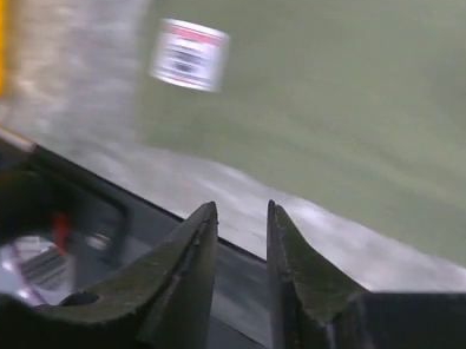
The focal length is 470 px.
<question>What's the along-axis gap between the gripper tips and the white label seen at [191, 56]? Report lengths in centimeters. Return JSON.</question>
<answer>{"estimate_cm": 18}</answer>
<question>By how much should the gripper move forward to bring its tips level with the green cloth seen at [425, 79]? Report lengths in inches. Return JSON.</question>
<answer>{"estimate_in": 5}</answer>
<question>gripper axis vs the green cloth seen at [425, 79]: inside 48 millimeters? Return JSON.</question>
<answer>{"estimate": false}</answer>
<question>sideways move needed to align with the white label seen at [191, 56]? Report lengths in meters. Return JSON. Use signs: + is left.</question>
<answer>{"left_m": 0.04}</answer>
